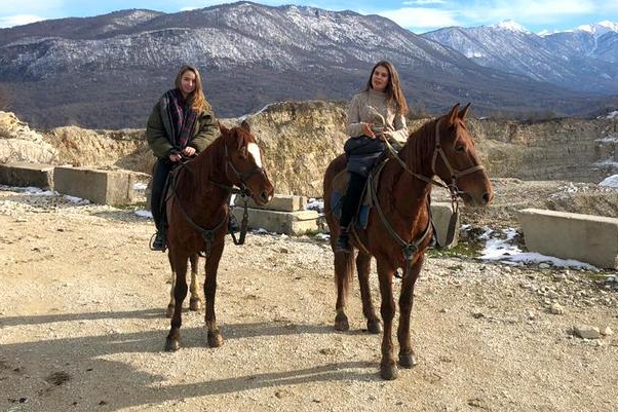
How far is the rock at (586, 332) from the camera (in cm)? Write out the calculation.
Edges: (571, 331), (601, 334)
Actual size ≈ 32.9 cm
Apparent size = √((601 - 571)² + (334 - 331)²) = 30 px
Focal length ≈ 580 px
Depth = focal length × actual size / apparent size = 580 × 32.9 / 30 = 636.1 cm
